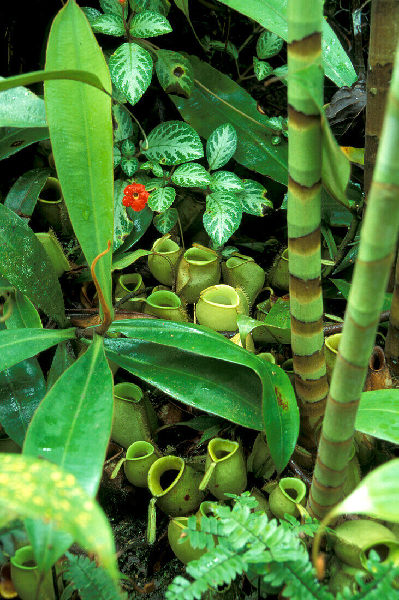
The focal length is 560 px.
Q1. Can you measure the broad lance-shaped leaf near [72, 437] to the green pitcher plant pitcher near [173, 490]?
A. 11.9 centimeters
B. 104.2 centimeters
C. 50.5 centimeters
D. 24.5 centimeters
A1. A.

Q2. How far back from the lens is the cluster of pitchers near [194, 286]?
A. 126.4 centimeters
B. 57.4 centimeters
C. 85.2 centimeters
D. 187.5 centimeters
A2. B.

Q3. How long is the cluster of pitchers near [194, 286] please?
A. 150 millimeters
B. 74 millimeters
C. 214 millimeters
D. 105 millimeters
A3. A.

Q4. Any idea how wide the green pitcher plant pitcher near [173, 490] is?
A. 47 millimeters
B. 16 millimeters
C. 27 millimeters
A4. A.

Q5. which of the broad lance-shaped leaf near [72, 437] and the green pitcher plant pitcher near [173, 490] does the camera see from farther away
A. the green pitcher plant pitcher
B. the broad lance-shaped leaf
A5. A.

